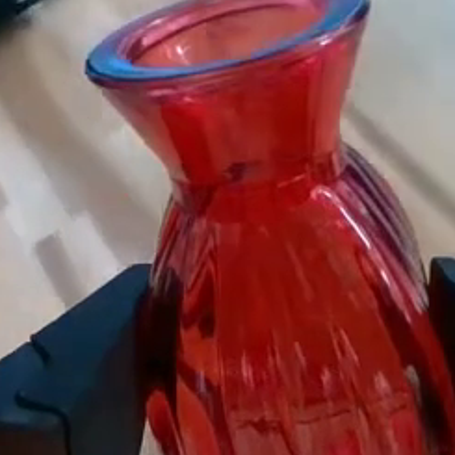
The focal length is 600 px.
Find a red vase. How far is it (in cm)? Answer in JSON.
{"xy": [301, 405], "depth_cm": 8.3}
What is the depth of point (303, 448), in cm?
8.5
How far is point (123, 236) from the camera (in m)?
0.411
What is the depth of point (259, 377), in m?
0.083
